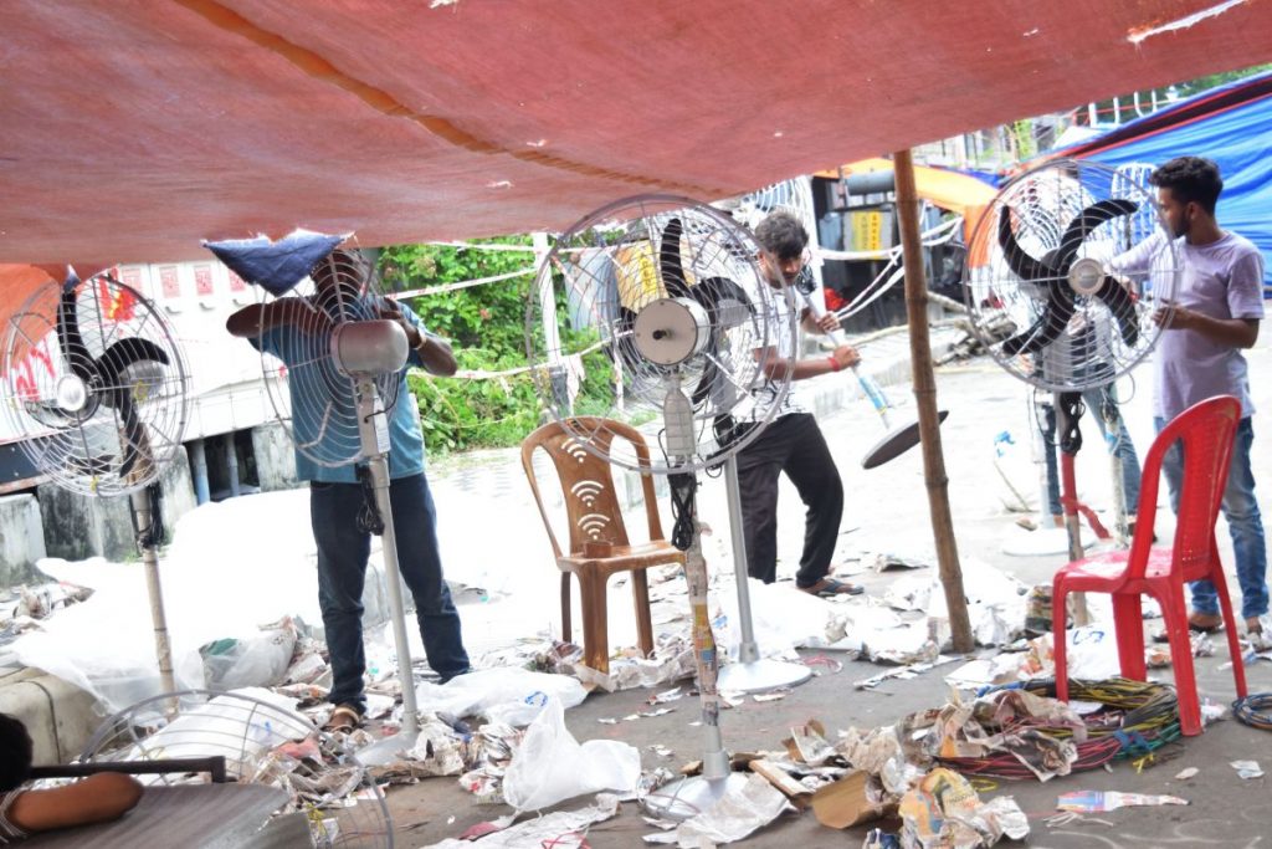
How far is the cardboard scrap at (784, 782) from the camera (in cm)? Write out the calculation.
Edge pixels: (751, 760), (809, 802)
Physical span ~ 23.6 cm
Span in the image = sqrt((809 - 751)**2 + (802 - 760)**2) = 72 px
Focal length ~ 1270 px
Depth = focal length * physical span / span in the image = 1270 * 23.6 / 72 = 416.3 cm
